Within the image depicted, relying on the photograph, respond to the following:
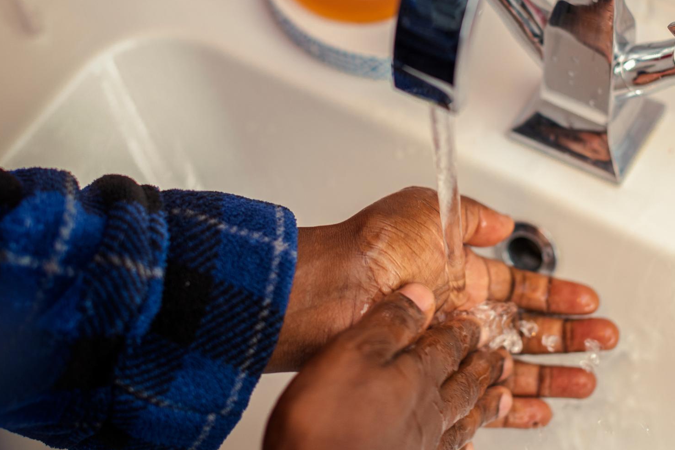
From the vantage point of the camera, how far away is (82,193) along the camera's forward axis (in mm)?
500

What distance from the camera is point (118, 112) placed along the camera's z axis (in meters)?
0.70

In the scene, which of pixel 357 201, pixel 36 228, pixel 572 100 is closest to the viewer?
pixel 36 228

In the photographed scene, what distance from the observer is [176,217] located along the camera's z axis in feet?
1.66

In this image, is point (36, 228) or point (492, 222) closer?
point (36, 228)

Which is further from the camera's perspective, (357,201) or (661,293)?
(357,201)

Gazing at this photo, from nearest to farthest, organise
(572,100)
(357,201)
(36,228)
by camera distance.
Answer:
1. (36,228)
2. (572,100)
3. (357,201)

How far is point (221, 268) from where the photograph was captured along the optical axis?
1.65ft

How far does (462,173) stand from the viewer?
0.62 m

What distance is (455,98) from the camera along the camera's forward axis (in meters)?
0.38

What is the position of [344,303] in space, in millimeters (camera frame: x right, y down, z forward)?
(4, 43, 545)

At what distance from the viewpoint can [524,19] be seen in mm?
536

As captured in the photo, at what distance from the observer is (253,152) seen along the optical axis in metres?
0.71

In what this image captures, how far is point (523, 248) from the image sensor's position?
0.64 meters

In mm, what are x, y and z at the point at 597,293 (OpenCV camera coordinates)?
(165, 44, 613)

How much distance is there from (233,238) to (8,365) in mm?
121

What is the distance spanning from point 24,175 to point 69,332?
3.2 inches

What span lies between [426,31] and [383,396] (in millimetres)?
187

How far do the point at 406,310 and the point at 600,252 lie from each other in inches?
5.5

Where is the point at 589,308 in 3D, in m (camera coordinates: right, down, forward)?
(0.16, 0.05, 0.61)

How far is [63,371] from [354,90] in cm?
27

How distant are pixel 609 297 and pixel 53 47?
41 cm
